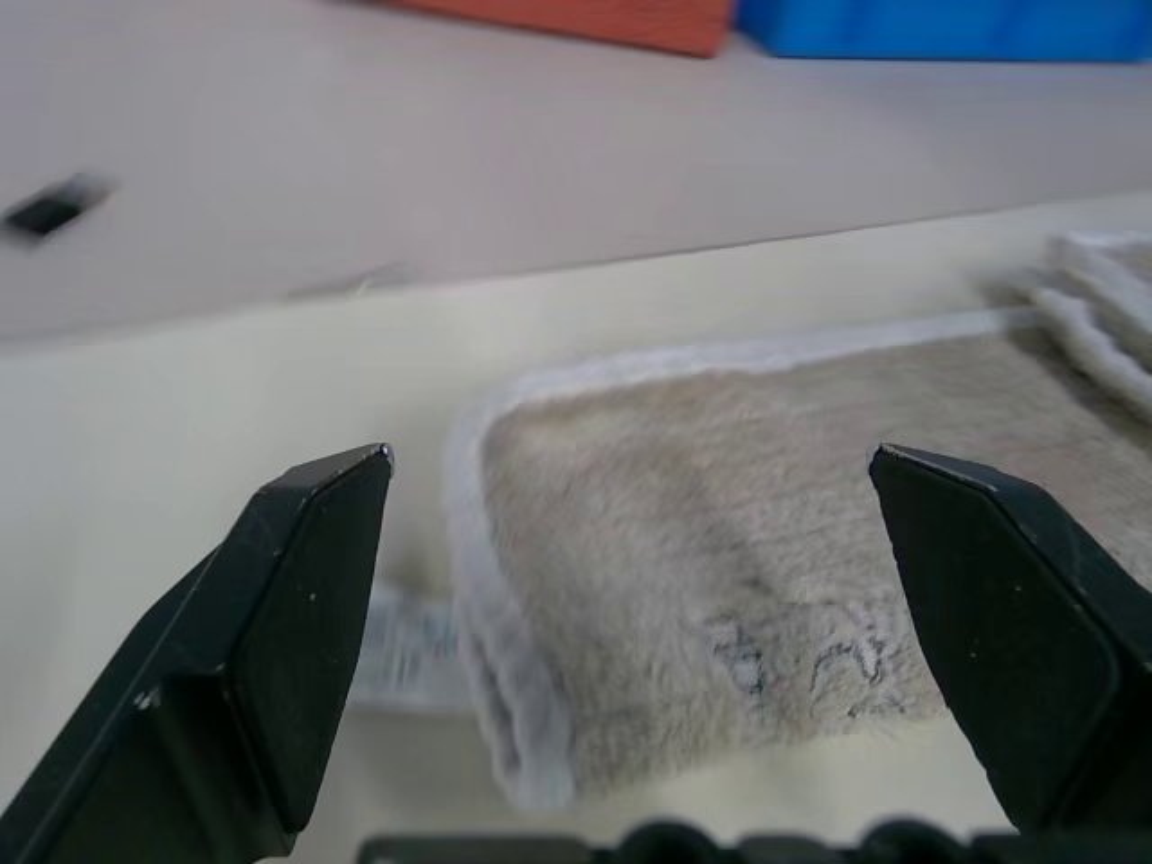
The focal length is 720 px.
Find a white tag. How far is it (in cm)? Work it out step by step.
Location: (405, 647)
Edge pixels: (408, 709), (419, 596)
Apparent span = √((419 - 408)² + (709 - 596)²) = 114 px
Real span ≈ 2.2 cm
Distance from the camera = focal length × real span / apparent span = 720 × 2.2 / 114 = 13.9 cm
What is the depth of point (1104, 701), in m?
0.061
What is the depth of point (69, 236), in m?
0.226
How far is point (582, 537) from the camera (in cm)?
15.5
